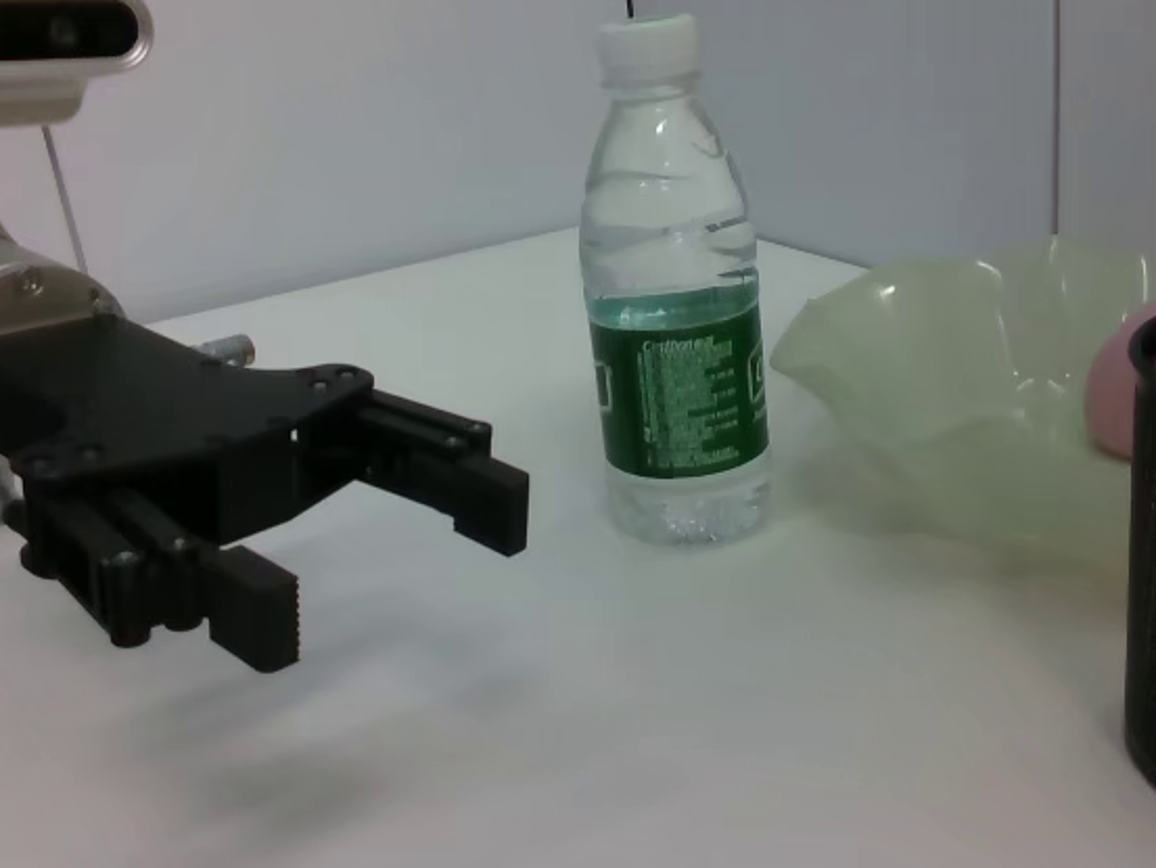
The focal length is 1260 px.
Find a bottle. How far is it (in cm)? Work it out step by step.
Position in the image: (665, 231)
Opposite edges: (653, 21), (688, 543)
Apparent size = √((688 − 653)² + (543 − 21)²) = 523 px
Real size ≈ 17.6 cm
Depth = focal length × real size ÷ apparent size = 1260 × 17.6 ÷ 523 = 42.4 cm
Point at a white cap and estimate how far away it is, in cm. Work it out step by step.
Position in the image: (653, 51)
Opposite edges: (601, 56), (697, 45)
Apparent size = √((697 − 601)² + (56 − 45)²) = 97 px
Real size ≈ 3.0 cm
Depth = focal length × real size ÷ apparent size = 1260 × 3.0 ÷ 97 = 39.0 cm
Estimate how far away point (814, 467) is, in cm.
49.7
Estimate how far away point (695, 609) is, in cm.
40.5
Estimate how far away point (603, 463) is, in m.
0.522
